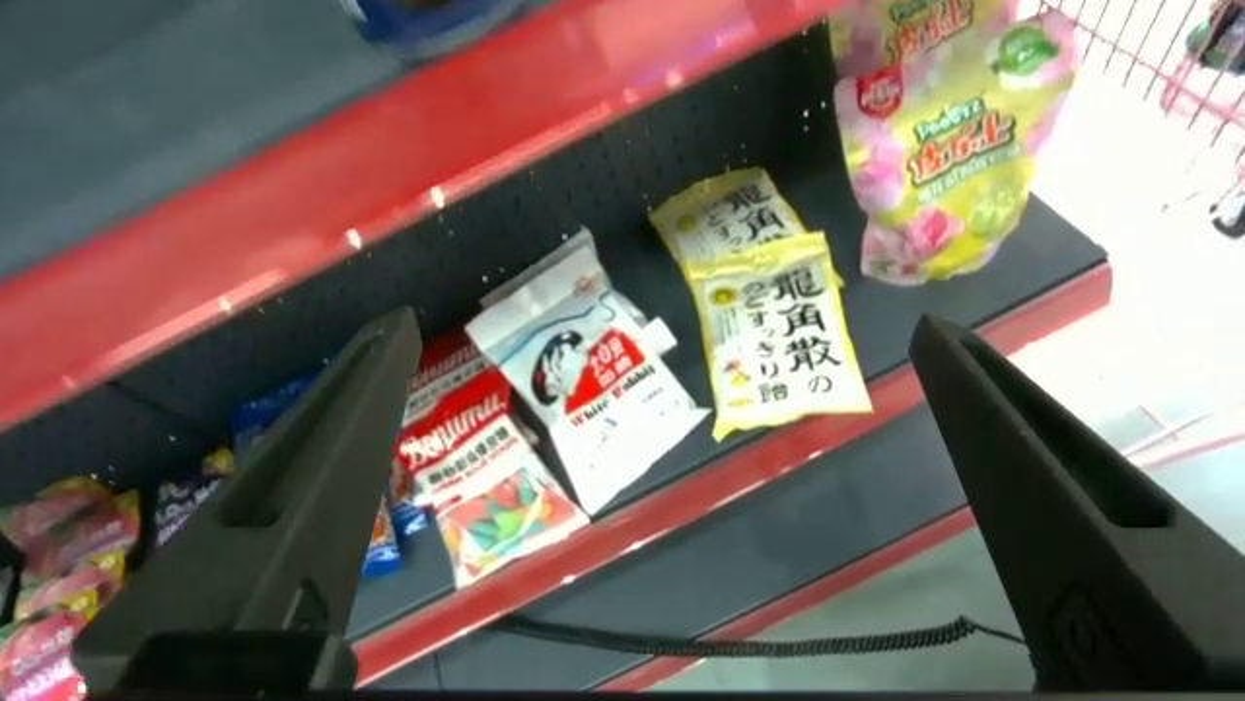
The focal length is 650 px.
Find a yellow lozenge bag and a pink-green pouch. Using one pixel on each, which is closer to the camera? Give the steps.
Yellow lozenge bag: at (781, 341), depth ≈ 56.8 cm
Pink-green pouch: at (944, 127), depth ≈ 48.5 cm
Comparison: 48.5 < 56.8
Closer to the camera: pink-green pouch
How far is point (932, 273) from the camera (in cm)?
58.3
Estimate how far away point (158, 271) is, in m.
0.21
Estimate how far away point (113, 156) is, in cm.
22.6
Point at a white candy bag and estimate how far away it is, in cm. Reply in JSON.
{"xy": [584, 380], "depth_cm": 58.0}
